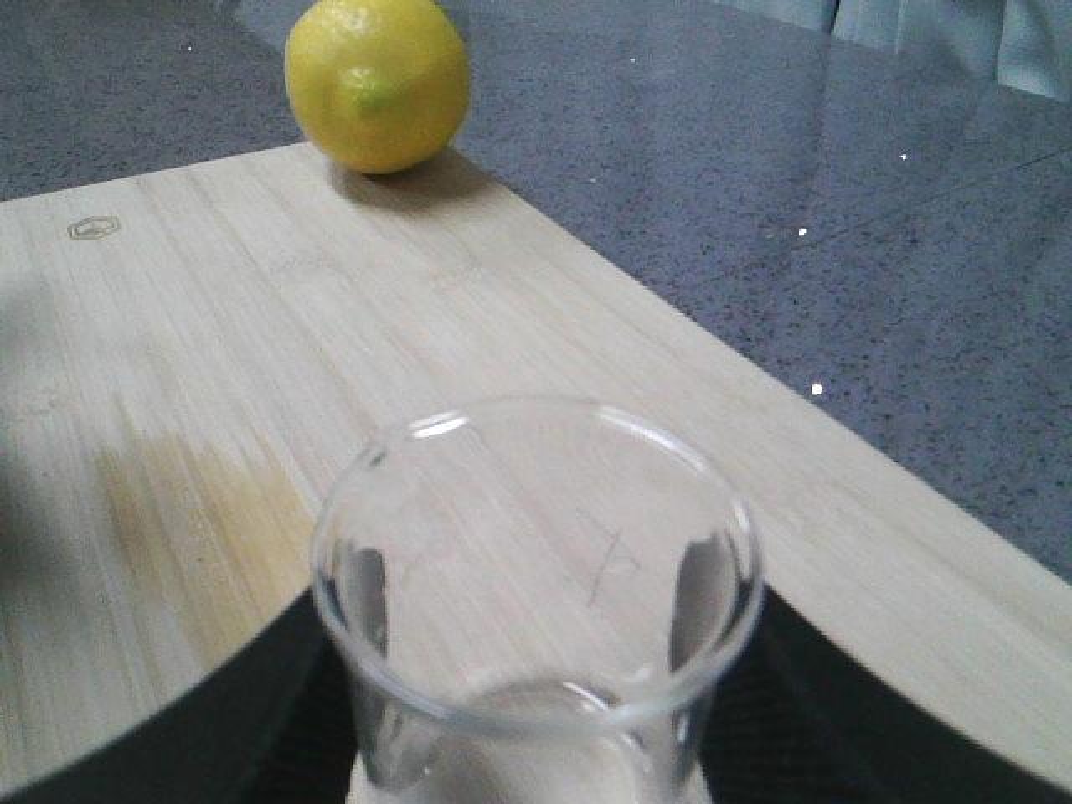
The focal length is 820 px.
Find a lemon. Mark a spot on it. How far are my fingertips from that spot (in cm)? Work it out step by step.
Where the fingertips would meet: at (546, 606), depth ≈ 11.7 cm
Lemon: at (377, 67), depth ≈ 26.5 cm
Forward = object depth − fingertip depth = 26.5 − 11.7 = 14.8 cm
Right of the fingertips ≈ -5.3 cm
Down from the fingertips ≈ -13.3 cm
Straight-line distance = √(forward² + right² + down²) = √(14.8² + (-5.3)² + (-13.3)²) = 20.6 cm
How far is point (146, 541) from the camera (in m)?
0.170
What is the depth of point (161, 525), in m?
0.174
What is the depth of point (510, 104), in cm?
43.8
